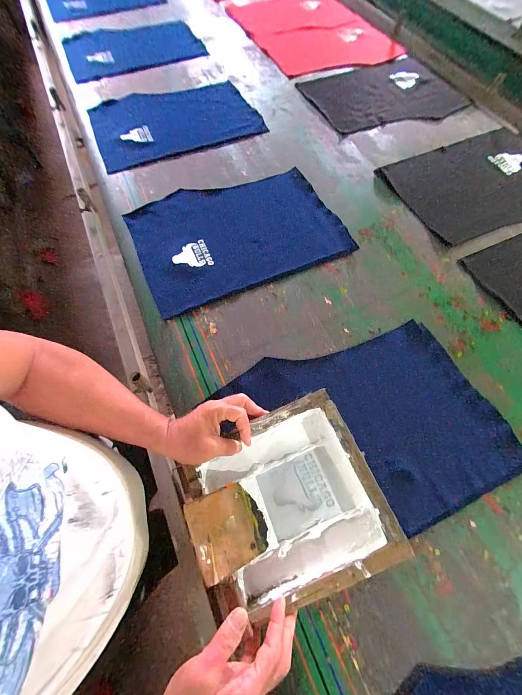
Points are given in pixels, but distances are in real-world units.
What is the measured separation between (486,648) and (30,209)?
8.463ft

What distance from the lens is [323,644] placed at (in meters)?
0.409

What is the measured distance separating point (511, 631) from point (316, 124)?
45.45 inches

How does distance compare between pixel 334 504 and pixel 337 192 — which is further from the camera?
pixel 337 192

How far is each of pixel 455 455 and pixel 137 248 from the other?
79.3 centimetres

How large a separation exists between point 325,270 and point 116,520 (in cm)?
59.6

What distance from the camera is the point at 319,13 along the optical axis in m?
1.144

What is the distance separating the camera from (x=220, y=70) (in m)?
0.939

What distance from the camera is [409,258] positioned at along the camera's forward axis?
2.301 feet

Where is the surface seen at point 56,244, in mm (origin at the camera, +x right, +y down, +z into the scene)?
(-1302, -659, 1836)

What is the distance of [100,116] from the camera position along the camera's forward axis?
3.011 ft

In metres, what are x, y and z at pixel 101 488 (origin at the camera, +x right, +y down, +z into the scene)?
(-0.193, 0.171, 0.349)

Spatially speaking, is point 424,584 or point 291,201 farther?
point 291,201

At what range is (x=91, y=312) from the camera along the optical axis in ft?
5.735

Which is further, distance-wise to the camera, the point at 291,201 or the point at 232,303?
the point at 291,201

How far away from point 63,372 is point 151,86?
3.688 ft

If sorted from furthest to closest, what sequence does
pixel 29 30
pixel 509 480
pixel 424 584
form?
pixel 29 30 → pixel 509 480 → pixel 424 584

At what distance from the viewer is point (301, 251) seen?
0.684 meters

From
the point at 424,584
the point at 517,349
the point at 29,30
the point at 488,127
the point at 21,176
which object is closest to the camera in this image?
the point at 424,584

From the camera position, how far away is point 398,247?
0.714 m

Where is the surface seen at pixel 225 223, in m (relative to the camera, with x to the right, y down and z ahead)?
(-0.087, -0.309, 0.720)

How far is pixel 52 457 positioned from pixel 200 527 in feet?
0.682

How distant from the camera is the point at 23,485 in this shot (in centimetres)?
26.5
